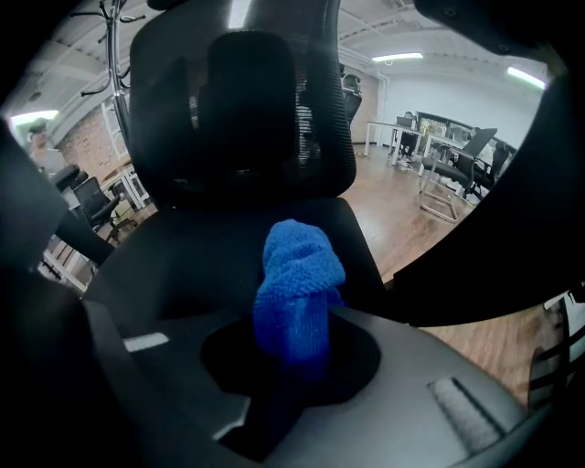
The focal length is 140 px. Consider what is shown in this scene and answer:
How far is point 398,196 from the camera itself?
1309 mm

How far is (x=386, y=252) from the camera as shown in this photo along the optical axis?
0.784 metres

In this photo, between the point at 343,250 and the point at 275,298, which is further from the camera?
the point at 343,250

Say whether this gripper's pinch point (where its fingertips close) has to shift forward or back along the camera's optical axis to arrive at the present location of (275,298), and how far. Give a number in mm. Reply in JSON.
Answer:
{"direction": "back", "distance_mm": 34}

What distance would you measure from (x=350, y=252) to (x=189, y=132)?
305 millimetres

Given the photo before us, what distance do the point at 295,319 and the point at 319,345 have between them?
0.023 meters

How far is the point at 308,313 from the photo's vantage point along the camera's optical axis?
0.070 meters

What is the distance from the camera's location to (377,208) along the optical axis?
1152mm

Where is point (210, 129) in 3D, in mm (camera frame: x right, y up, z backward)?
(-131, 159, -165)

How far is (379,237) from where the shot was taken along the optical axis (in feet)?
2.920

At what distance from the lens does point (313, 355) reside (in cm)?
6.4

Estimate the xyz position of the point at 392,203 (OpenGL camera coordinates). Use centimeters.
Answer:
(98.2, 28.8, -121.1)

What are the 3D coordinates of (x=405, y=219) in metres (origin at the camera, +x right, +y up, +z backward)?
(0.959, 0.105, -1.013)

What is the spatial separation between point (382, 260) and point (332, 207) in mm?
730

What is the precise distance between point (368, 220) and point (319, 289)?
1.126 m

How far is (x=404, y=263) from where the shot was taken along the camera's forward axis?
70.5cm

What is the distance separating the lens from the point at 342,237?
0.181 meters

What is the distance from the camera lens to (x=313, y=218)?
210 millimetres

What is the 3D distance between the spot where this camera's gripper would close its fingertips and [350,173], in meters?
0.214

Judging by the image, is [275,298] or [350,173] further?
[350,173]

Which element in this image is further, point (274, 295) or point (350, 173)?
point (350, 173)

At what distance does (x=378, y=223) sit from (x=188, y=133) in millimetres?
1186

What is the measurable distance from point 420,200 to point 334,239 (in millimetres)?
1787

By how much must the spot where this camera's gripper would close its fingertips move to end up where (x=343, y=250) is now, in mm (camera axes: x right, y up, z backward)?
(67, 29, -60)
